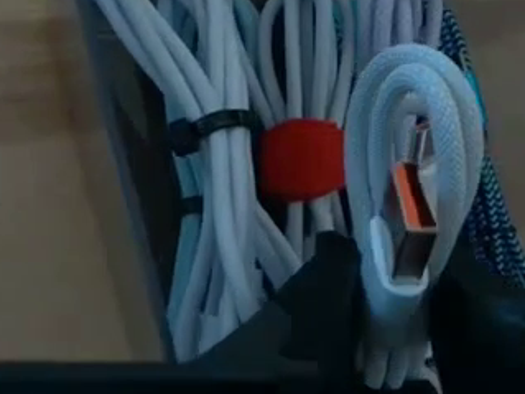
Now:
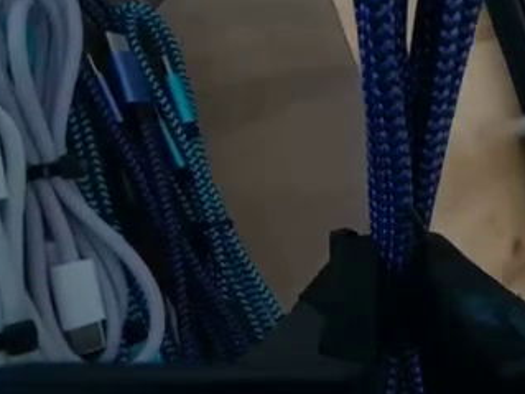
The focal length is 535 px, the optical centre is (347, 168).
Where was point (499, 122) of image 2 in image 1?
out of view
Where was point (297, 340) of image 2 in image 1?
on the gripper
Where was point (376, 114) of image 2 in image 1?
moved
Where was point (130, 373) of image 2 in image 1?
on the gripper
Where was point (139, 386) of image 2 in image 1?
on the gripper
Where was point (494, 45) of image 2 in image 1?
out of view
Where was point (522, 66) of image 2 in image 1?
out of view
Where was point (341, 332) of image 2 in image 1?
on the gripper
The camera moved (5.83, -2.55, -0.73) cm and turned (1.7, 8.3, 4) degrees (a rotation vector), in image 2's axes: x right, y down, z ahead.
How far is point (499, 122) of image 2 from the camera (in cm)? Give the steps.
Same point in image 1: out of view, so can't triangulate
Depth ≈ 34.9 cm
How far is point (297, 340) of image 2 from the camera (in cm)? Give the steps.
Same point in image 1: it moves with the camera, so can't triangulate
Depth ≈ 6.3 cm
